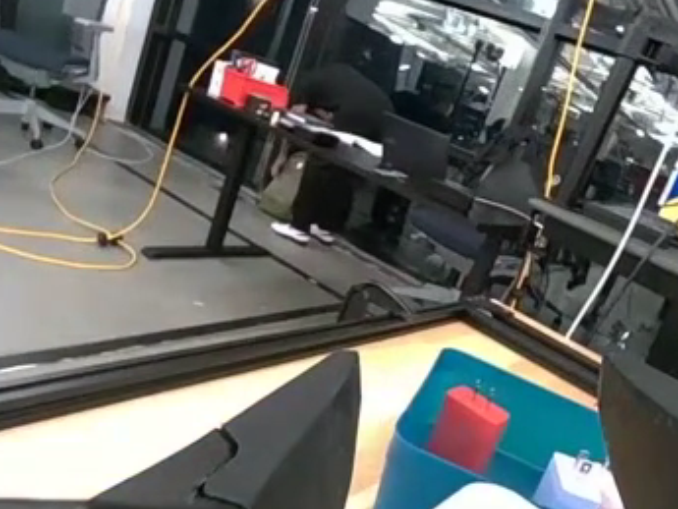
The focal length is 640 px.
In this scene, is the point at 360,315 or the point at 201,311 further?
the point at 201,311

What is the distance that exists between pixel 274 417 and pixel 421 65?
4.092m

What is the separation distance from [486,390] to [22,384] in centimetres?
33.8

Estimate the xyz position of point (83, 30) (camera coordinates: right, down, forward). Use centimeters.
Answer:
(-150.1, -133.0, 400.6)

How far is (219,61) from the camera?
2809 millimetres

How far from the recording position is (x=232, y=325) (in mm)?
2593

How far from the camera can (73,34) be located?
4.048m

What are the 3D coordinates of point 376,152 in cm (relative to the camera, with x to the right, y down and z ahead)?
(16.4, -42.9, 269.6)

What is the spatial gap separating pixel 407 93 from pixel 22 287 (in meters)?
2.530

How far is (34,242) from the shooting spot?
2727mm

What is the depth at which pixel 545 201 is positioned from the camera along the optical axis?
129.4cm

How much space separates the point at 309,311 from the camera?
9.791ft

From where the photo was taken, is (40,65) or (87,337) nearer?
(87,337)

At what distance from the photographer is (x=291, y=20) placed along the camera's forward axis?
4.380 m

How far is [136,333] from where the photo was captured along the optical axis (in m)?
2.302

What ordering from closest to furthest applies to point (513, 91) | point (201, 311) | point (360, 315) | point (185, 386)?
point (185, 386)
point (360, 315)
point (201, 311)
point (513, 91)

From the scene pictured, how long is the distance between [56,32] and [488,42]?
258.4cm

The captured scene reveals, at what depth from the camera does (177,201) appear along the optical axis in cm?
388.1

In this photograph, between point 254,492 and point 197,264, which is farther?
point 197,264

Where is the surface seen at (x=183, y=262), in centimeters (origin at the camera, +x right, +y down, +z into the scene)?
(-70.3, 3.8, 304.1)

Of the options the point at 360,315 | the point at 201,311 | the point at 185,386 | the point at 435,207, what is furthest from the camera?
the point at 201,311

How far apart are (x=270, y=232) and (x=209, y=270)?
87.4 cm

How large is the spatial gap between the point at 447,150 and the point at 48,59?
2680mm
